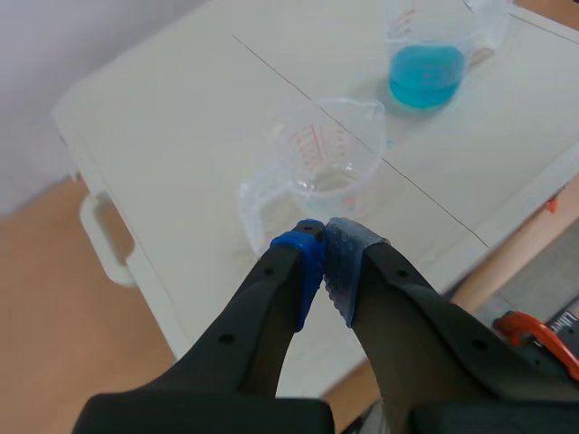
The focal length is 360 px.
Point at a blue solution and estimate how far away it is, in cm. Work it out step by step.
Position in the image: (427, 72)
Opposite edges: (390, 75), (461, 78)
Size in the image = sqrt((461 - 390)^2 + (78 - 75)^2) = 71 px
Actual size: about 7.4 cm
Depth = focal length * actual size / size in the image = 360 * 7.4 / 71 = 37.5 cm
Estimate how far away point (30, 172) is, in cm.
70.7
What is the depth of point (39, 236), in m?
0.706
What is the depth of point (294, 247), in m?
0.107
